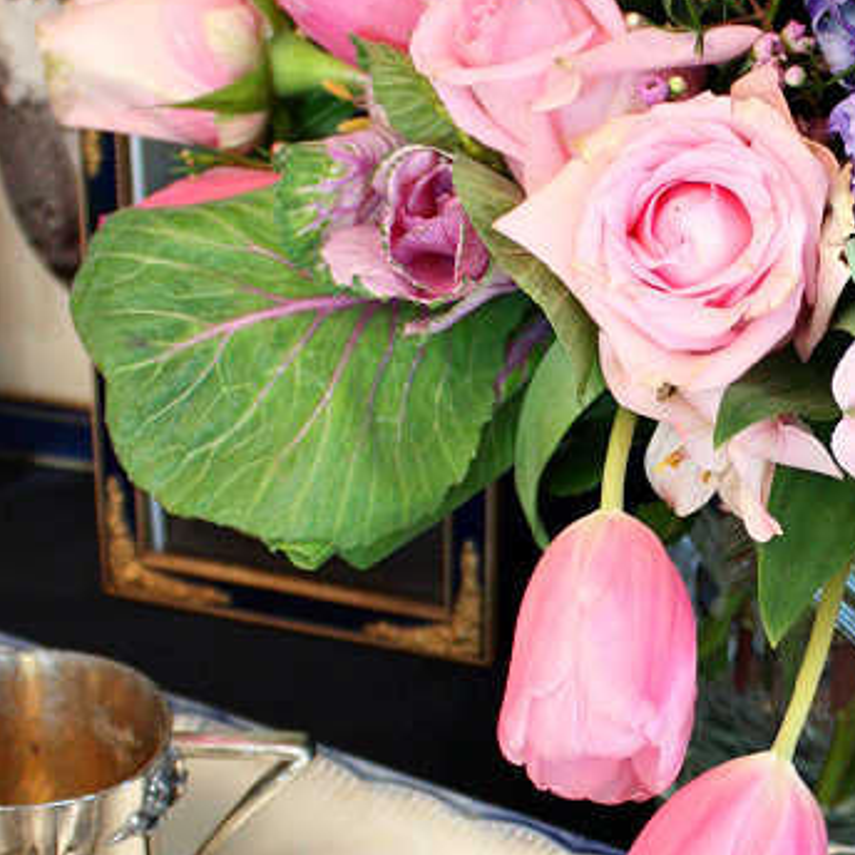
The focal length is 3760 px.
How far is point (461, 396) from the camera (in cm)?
100.1
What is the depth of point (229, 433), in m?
1.021
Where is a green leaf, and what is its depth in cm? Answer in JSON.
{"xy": [279, 381], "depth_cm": 101.5}
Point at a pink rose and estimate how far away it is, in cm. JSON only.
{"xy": [694, 239], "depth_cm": 86.5}
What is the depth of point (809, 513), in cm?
94.6
